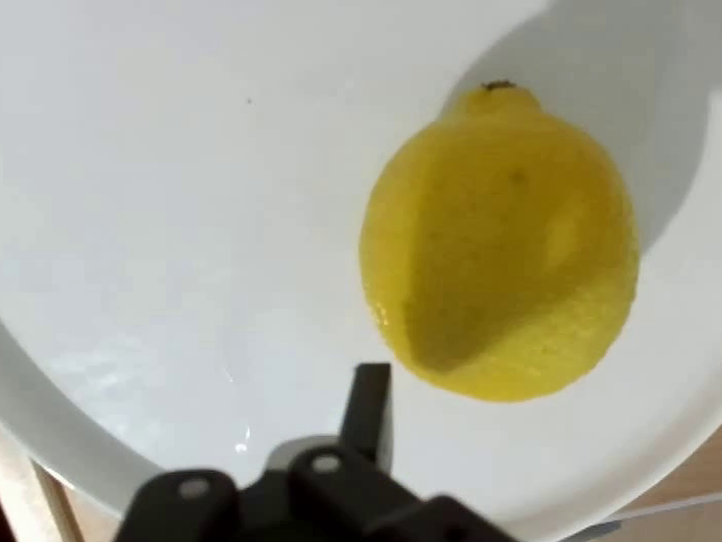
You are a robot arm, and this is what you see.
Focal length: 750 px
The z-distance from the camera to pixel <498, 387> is 17 cm.
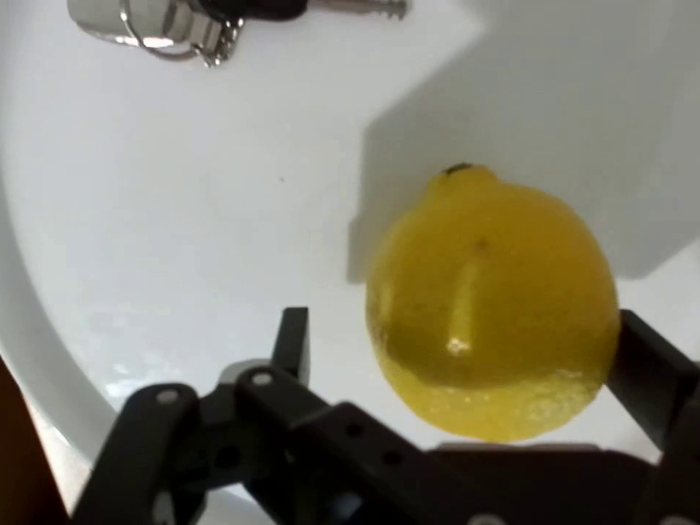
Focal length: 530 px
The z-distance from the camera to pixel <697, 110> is 17 cm.
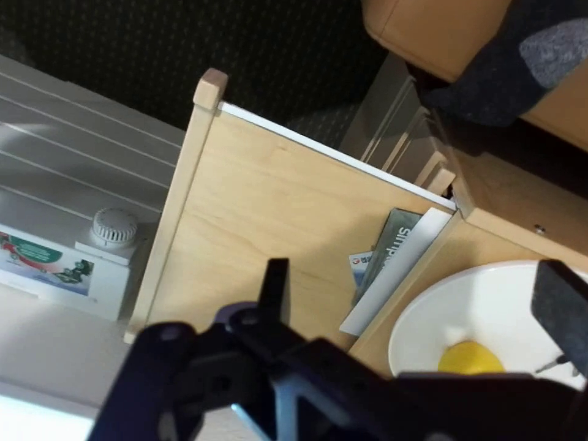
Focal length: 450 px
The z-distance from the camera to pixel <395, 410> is 7 cm.
